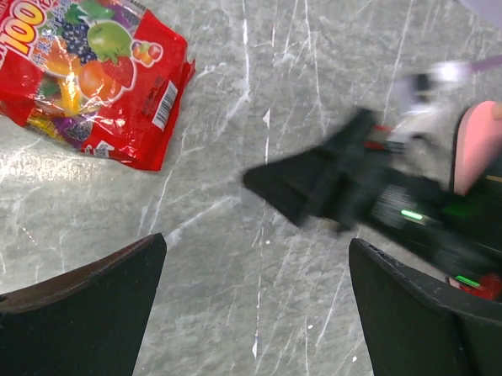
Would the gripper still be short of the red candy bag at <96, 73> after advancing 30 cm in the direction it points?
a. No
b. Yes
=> a
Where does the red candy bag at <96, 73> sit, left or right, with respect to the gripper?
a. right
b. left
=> b
